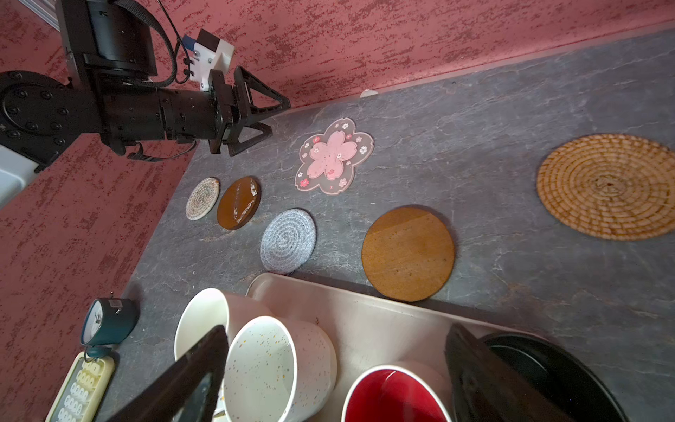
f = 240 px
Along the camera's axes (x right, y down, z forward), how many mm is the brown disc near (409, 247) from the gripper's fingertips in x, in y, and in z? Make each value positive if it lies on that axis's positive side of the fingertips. [93, -5, 193]
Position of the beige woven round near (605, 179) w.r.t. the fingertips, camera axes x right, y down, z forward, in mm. [268, -75, 136]
